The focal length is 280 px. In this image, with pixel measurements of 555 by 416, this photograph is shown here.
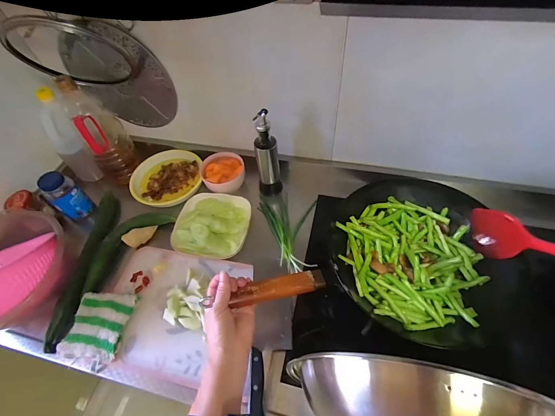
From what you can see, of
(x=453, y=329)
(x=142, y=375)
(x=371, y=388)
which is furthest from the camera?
(x=142, y=375)

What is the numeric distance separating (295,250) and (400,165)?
13.47 inches

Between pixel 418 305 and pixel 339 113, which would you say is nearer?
pixel 418 305

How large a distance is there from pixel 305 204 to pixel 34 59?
755 mm

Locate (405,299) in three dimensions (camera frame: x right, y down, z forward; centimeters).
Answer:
(21.5, 15.4, 47.6)

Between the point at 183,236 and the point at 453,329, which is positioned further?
the point at 183,236

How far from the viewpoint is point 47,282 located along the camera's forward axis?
1.835ft

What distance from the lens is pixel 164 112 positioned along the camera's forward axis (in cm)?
74.4

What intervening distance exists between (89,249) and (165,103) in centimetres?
40.4

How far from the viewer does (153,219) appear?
707 mm

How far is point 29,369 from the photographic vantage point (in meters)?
1.026

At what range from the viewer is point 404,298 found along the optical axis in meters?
0.476

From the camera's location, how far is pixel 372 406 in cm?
31.1

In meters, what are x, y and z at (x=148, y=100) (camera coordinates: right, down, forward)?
(-0.330, -0.275, 0.725)

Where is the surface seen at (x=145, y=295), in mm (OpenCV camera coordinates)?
(-282, 186, 604)

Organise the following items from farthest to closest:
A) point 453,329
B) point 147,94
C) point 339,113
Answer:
point 147,94, point 339,113, point 453,329

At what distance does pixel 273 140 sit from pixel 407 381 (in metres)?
0.502

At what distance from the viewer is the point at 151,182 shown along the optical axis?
78.1 cm

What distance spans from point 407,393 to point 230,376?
201mm

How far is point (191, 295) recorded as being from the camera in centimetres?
58.2

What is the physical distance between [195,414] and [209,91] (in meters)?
0.627

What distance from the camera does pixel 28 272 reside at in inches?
20.26

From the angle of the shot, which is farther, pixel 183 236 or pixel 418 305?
pixel 183 236
